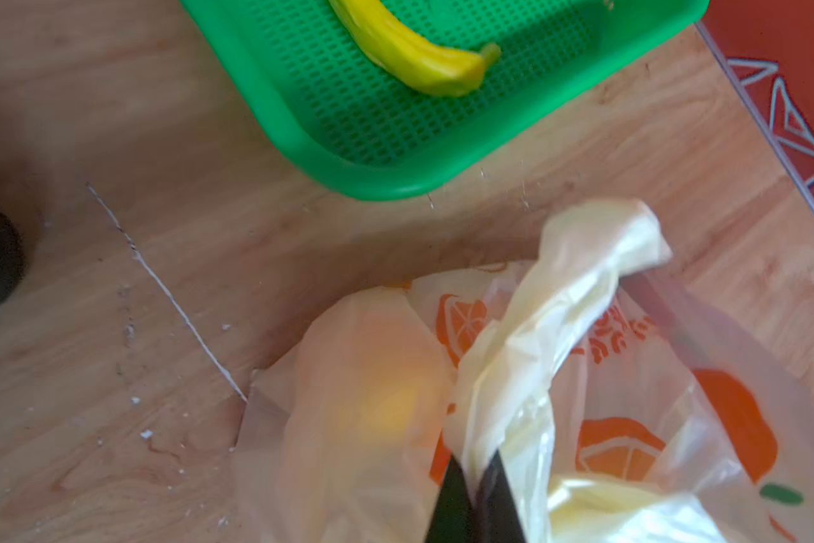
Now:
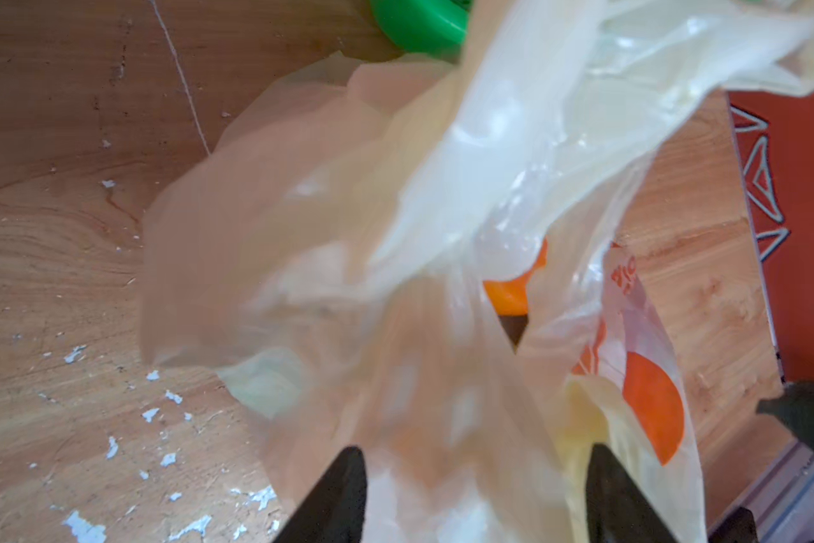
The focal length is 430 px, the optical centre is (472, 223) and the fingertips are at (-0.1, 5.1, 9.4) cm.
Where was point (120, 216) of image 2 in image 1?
[163, 458]
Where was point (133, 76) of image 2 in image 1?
[141, 331]
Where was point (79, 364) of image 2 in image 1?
out of view
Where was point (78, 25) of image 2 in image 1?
[87, 310]
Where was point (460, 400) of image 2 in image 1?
out of view
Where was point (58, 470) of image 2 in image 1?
out of view
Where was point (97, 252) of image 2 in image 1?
[153, 498]
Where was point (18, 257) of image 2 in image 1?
[93, 530]
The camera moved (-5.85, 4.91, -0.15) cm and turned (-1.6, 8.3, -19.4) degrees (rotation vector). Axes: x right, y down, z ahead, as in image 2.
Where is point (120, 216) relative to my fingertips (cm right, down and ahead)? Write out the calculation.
Match in image 1: (163, 458)
Lens distortion: small
Without the rotation = (163, 458) rotated by (1.6, -8.3, 19.4) degrees = (-8, 333)
Parallax in x = -8 - 120 = -128 px
Pixels from centre = -8 - 472 = -480 px
Depth = (focal length * move right - pixels from centre * move ahead) / parallax = (430 * (-5.85) - (-480) * (-0.15)) / (-128) = (-2515.5 - 72) / (-128) = -2587.5 / (-128) = 20.2 cm
Right of the camera = (x - centre x) * depth / focal length = (120 - 472) * 20.2 / 430 = -16.5 cm
Down from the camera = (y - centre y) * depth / focal length = (216 - 223) * 20.2 / 430 = -0.3 cm
Offset = (right, down, depth) - fingertips = (-16.5, -0.3, 20.2) - (-0.1, 5.1, 9.4) = (-16.4, -5.4, 10.8) cm
Between the fingers? no
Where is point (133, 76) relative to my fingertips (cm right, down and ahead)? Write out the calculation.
Match in image 1: (141, 331)
Lens distortion: small
Without the rotation = (141, 331) rotated by (1.6, -8.3, 19.4) degrees = (12, 190)
Parallax in x = 12 - 133 = -121 px
Pixels from centre = 12 - 472 = -460 px
Depth = (focal length * move right - pixels from centre * move ahead) / parallax = (430 * (-5.85) - (-460) * (-0.15)) / (-121) = (-2515.5 - 69) / (-121) = -2584.5 / (-121) = 21.4 cm
Right of the camera: about -17.0 cm
Down from the camera: about -6.9 cm
Offset = (right, down, depth) - fingertips = (-17.0, -6.9, 21.4) - (-0.1, 5.1, 9.4) = (-16.9, -12.0, 12.0) cm
Between the fingers? no
